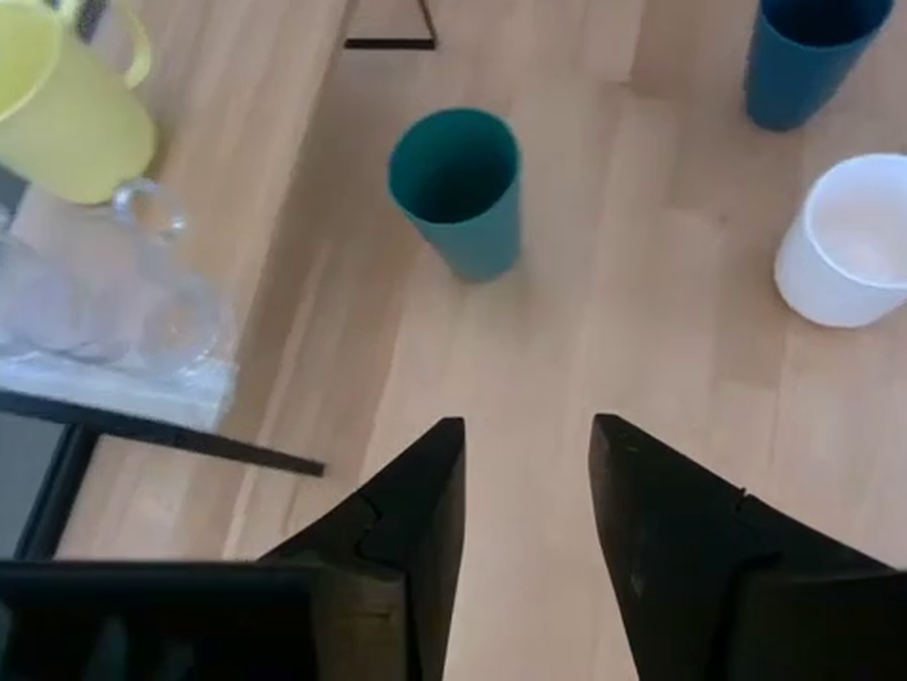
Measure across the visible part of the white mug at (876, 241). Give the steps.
True size ≈ 10.5 cm
Edges: (847, 325), (906, 158)
Apparent size = sqrt((906 - 847)^2 + (325 - 158)^2) = 177 px
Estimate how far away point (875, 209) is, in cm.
39.1
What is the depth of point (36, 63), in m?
0.36
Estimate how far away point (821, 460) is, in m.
0.40
